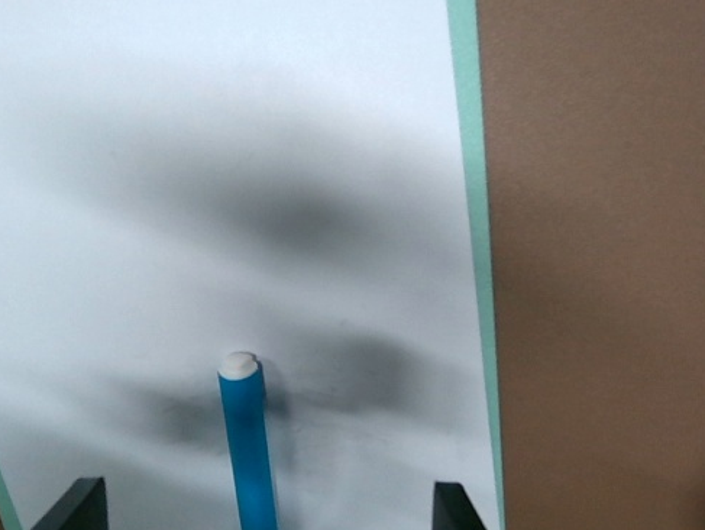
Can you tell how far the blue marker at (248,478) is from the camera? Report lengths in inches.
It's roughly 8.5 in from the lens.
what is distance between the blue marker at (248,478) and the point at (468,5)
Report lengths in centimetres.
19.2 cm or so.
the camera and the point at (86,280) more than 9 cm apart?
Yes
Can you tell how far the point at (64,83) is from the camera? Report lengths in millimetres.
Roughly 193 mm.
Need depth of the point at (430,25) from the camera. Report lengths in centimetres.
It's 19.6 cm away.
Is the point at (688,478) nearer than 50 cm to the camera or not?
Yes
